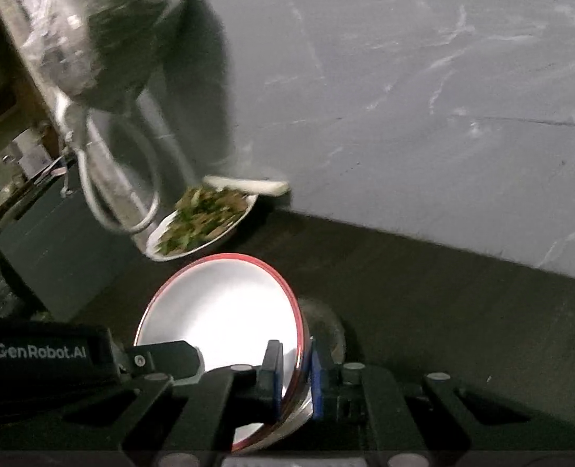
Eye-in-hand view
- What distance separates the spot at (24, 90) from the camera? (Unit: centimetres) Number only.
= 159.9
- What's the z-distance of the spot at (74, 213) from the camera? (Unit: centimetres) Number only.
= 111.8
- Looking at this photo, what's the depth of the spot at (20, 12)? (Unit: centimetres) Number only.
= 62.7
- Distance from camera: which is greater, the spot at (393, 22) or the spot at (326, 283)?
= spot at (326, 283)
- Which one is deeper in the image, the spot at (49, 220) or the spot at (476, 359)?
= spot at (49, 220)
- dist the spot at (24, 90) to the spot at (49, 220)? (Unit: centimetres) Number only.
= 108.1
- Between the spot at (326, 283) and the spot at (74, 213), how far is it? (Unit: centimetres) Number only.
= 101.1
